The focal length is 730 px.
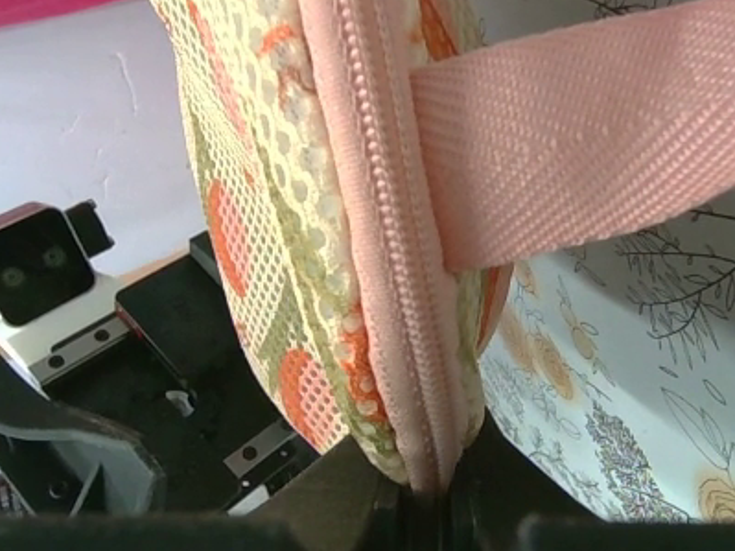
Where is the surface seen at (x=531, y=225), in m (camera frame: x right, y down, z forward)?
(0.019, -0.006, 0.081)

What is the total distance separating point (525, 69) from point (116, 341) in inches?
10.59

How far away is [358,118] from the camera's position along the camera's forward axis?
0.07 m

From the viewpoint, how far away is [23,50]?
0.69m

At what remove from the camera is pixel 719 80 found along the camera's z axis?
7.1 centimetres

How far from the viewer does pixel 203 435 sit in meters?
0.29

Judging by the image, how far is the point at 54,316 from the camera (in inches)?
12.58

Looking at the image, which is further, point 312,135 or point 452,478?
point 452,478

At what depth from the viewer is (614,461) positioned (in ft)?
0.79

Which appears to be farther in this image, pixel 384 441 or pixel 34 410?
pixel 34 410

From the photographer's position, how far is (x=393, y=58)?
0.243ft

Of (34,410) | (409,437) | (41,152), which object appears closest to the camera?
(409,437)

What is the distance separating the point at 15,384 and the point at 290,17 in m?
0.23

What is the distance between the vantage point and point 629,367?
195mm

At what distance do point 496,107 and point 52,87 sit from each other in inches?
28.33

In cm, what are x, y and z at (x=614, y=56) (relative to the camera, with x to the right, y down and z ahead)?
(2.6, -2.3, 7.5)

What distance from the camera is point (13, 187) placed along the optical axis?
732 mm

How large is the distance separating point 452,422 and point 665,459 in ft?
0.43

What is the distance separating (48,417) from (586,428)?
18.3cm

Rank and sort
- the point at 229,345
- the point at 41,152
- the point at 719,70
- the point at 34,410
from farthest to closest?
the point at 41,152, the point at 229,345, the point at 34,410, the point at 719,70

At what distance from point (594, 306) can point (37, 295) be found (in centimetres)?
23.3

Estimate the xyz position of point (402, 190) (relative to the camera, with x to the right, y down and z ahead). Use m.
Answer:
(0.004, -0.009, 0.077)

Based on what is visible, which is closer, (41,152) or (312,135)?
(312,135)
